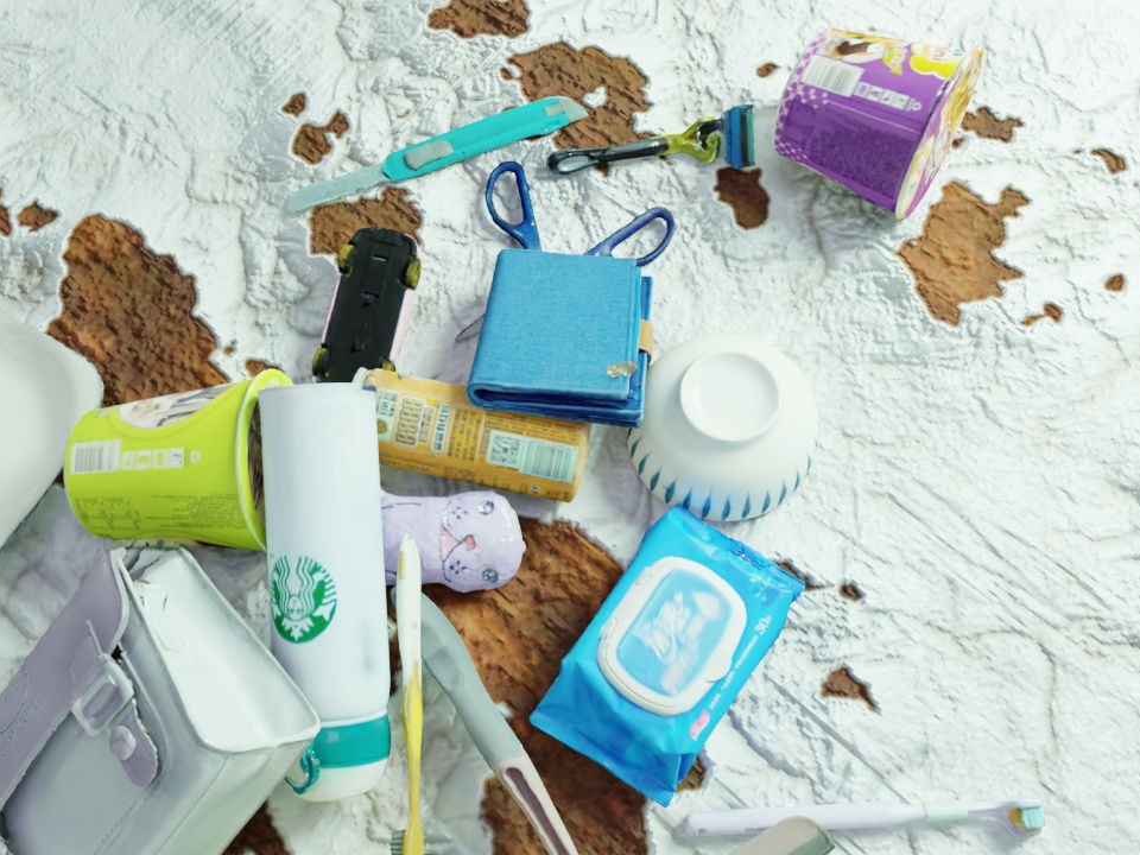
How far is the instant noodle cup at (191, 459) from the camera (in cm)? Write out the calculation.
Opposite edges: (64, 462), (261, 462)
True span: about 11.9 cm
Span in the image = 261 - 64 = 197 px
Focal length: about 1090 px
Distance from the camera = focal length * true span / span in the image = 1090 * 11.9 / 197 = 65.8 cm
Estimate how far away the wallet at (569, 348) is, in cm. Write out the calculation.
Opposite edges: (473, 359), (649, 358)
True span: about 10.8 cm
Span in the image = sqrt((649 - 473)^2 + (359 - 358)^2) = 176 px
Distance from the camera = focal length * true span / span in the image = 1090 * 10.8 / 176 = 66.9 cm
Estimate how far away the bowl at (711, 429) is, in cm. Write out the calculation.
Opposite edges: (629, 433), (816, 433)
True span: about 11.3 cm
Span in the image = 816 - 629 = 187 px
Distance from the camera = focal length * true span / span in the image = 1090 * 11.3 / 187 = 65.9 cm
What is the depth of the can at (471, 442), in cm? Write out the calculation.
Opposite edges: (354, 380), (591, 430)
True span: about 14.8 cm
Span in the image = sqrt((591 - 354)^2 + (430 - 380)^2) = 242 px
Distance from the camera = focal length * true span / span in the image = 1090 * 14.8 / 242 = 66.7 cm
